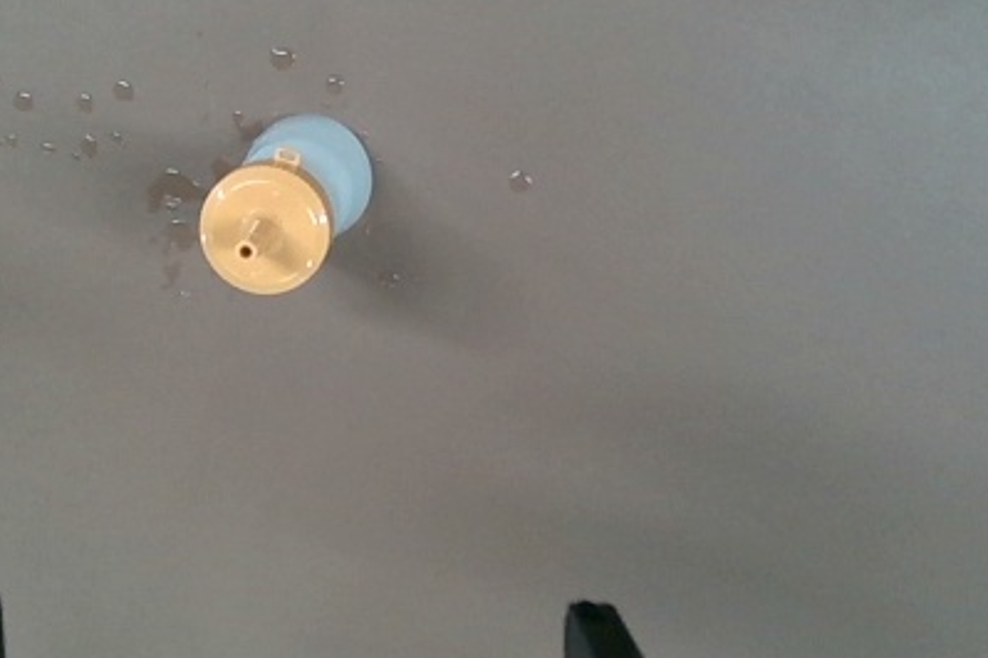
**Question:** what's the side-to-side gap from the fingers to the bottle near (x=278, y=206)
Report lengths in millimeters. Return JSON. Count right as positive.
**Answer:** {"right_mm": -17}

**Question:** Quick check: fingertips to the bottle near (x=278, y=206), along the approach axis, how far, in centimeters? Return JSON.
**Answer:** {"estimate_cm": 22.5}

